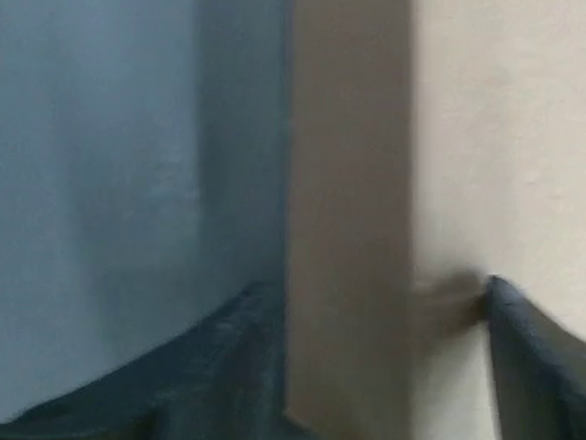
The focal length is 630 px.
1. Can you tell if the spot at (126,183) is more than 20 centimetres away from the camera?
no
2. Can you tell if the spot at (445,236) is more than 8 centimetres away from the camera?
yes
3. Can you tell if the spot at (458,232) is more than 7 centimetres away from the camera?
yes
